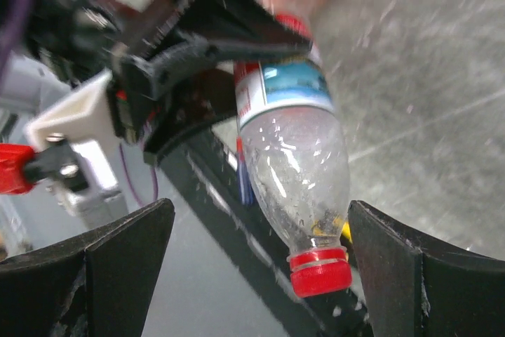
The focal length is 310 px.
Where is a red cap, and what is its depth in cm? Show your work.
Position in the image: (325, 277)
Endpoints: (291, 277), (348, 266)
Size in pixels = sqrt((348 - 291)^2 + (277 - 266)^2) = 58 px
Real size ≈ 3.1 cm
Depth = focal length * real size / size in pixels = 310 * 3.1 / 58 = 16.6 cm
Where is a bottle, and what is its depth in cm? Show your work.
Position in the image: (288, 124)
Endpoints: (276, 60), (324, 293)
Size in pixels = sqrt((324 - 276)^2 + (293 - 60)^2) = 238 px
Real size ≈ 14.4 cm
Depth = focal length * real size / size in pixels = 310 * 14.4 / 238 = 18.8 cm
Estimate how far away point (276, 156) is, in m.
0.18
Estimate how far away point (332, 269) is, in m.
0.15
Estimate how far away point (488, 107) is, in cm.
36.3
